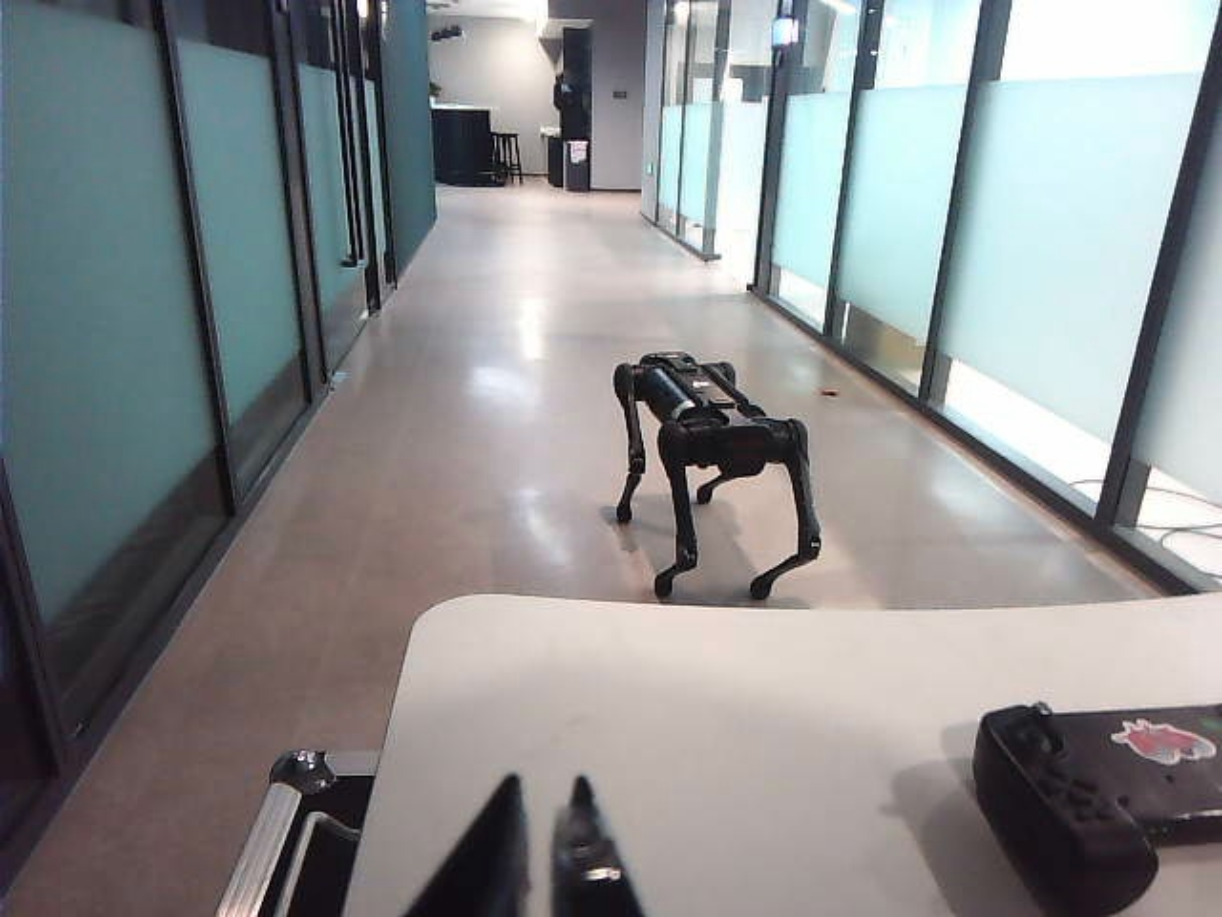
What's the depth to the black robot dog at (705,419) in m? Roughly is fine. That's 1.83 meters.
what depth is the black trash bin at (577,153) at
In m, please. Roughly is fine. It's roughly 6.84 meters from the lens.
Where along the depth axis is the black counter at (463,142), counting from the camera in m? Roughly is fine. Depth: 6.73 meters.
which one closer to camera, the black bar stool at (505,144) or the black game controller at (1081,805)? the black game controller
